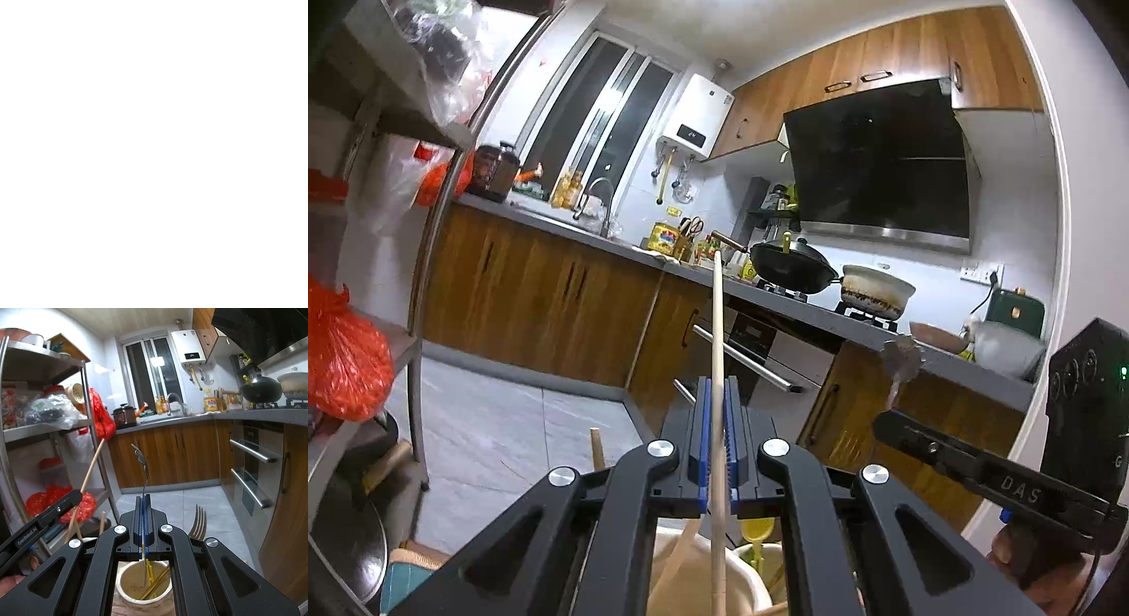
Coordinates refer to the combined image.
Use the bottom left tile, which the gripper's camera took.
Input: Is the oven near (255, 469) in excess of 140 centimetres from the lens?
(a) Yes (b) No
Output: b
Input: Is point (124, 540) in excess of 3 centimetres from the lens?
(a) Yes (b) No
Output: a
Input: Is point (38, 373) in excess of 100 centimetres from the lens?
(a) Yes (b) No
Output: b
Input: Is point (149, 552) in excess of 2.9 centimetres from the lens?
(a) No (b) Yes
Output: b
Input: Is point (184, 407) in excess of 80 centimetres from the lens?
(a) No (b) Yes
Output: b
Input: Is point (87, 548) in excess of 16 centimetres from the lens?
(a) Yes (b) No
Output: b
